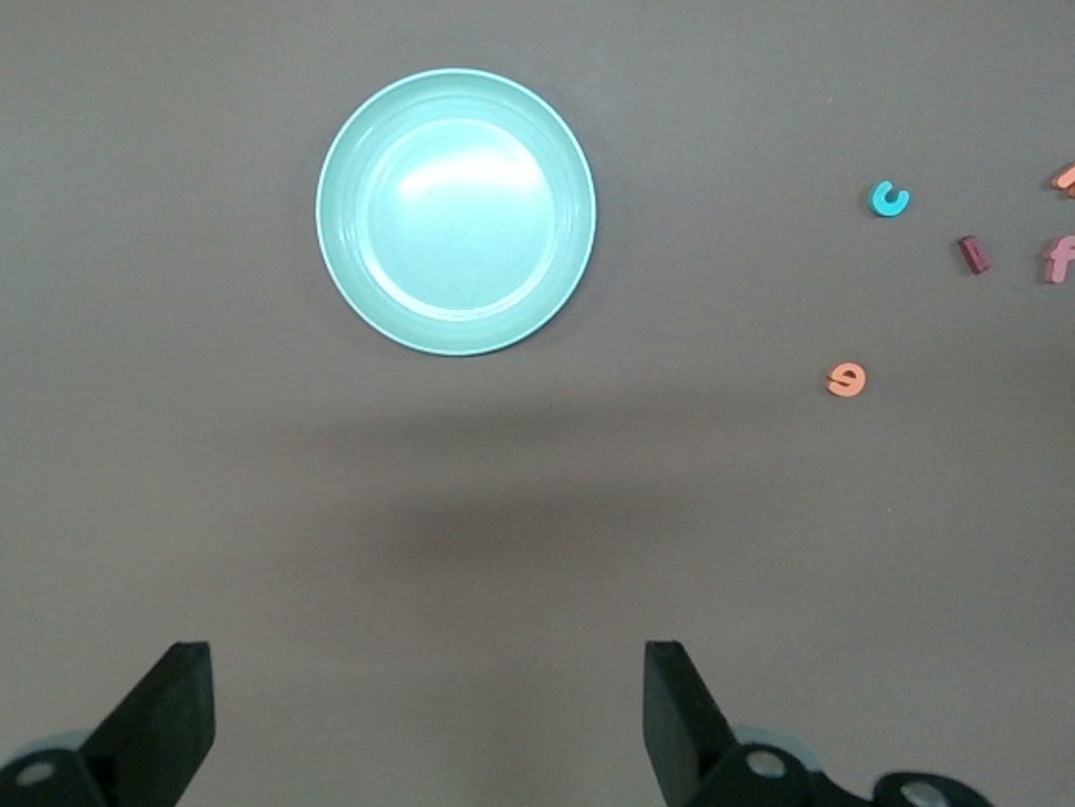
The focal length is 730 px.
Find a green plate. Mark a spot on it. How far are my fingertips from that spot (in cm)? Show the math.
Where the fingertips would meet: at (430, 657), depth: about 16.4 cm
Green plate: at (456, 210), depth: about 53.4 cm
Forward = object depth - fingertip depth = 53.4 - 16.4 = 37.0 cm
Right of the fingertips: about -0.4 cm
Down from the fingertips: about -18.6 cm
Distance = sqrt(forward^2 + right^2 + down^2) = sqrt(37.0^2 + (-0.4)^2 + (-18.6)^2) = 41.4 cm
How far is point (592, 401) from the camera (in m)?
0.56
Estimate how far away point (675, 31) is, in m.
0.51
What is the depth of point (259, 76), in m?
0.53
